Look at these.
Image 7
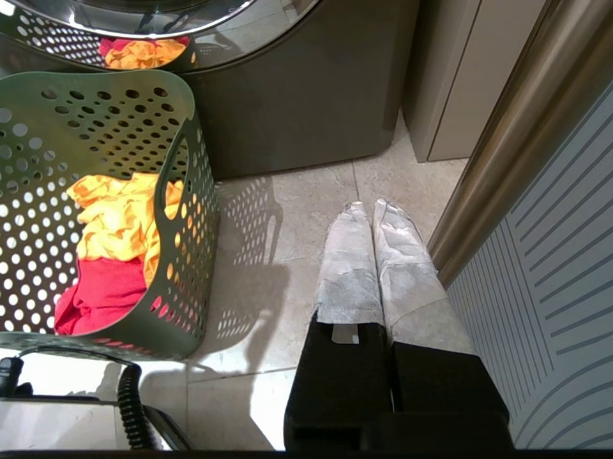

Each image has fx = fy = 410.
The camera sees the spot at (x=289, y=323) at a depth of 717 mm.
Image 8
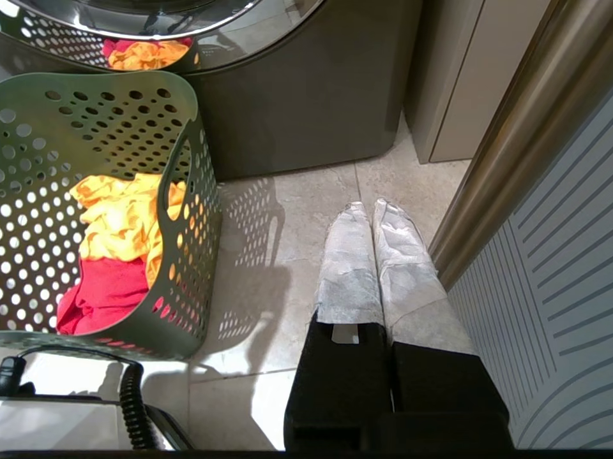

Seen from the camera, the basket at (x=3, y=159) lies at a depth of 598 mm.
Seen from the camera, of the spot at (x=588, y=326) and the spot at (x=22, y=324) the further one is the spot at (x=22, y=324).
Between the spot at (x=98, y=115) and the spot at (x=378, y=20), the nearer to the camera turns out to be the spot at (x=378, y=20).
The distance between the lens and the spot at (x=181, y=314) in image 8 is 548 mm.
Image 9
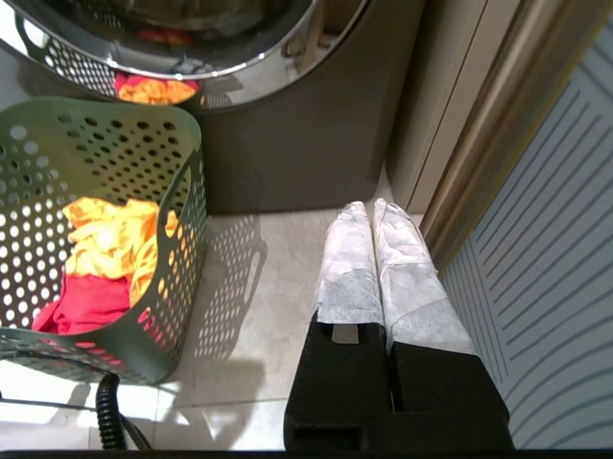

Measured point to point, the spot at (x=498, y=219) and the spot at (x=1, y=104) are 721 mm apart.
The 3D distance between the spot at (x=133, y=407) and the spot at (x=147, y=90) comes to 494 mm.
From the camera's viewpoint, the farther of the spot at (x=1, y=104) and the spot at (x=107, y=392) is the spot at (x=1, y=104).
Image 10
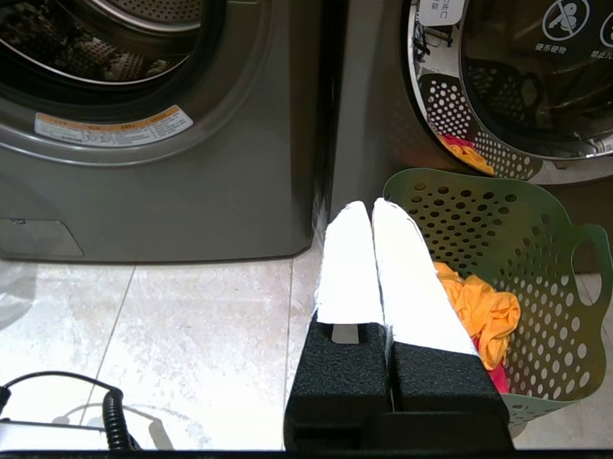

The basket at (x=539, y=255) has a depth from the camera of 662 mm.
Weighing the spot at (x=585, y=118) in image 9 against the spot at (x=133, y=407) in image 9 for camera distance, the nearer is the spot at (x=585, y=118) in image 9.
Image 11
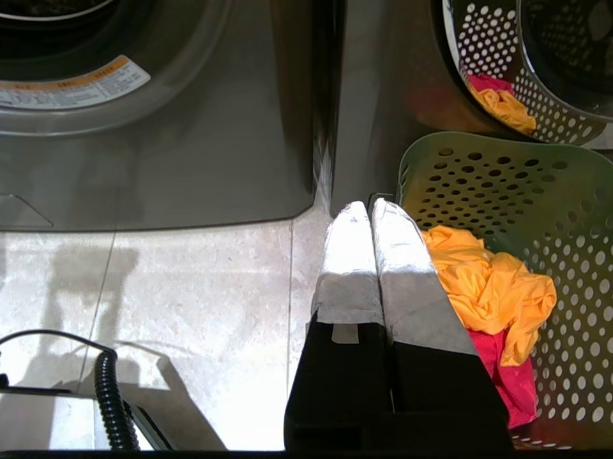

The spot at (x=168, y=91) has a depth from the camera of 502 mm.
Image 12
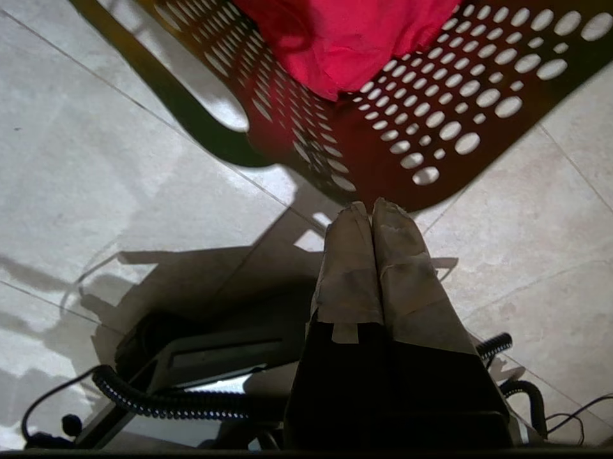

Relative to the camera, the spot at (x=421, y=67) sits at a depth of 423 mm.
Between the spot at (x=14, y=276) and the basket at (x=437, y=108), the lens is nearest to the basket at (x=437, y=108).
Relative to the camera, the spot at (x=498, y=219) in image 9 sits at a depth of 315 mm.
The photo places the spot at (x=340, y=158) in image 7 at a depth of 820 mm.
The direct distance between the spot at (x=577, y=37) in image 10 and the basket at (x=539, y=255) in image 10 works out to 334 mm.
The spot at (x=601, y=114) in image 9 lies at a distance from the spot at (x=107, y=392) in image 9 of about 509 mm.
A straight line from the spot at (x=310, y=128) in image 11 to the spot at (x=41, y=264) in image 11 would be 553 mm long.
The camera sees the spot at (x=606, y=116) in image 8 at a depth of 192 mm.
